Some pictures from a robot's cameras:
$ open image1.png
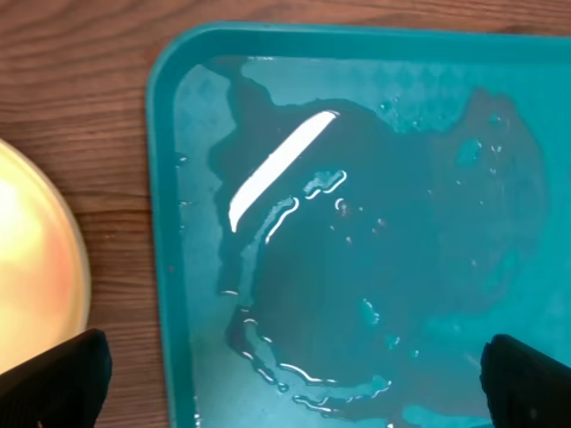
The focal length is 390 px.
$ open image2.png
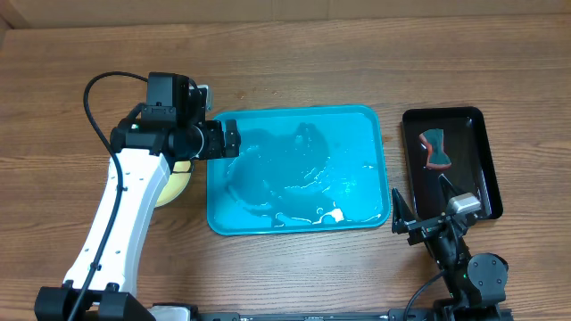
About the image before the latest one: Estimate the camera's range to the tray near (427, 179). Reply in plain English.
The tray near (427, 179) sits 269 millimetres from the camera.
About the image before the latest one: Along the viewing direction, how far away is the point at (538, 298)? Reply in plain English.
The estimated depth of the point at (538, 298) from the camera is 292 millimetres.
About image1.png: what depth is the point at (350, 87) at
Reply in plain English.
The scene depth at the point at (350, 87) is 255 millimetres.
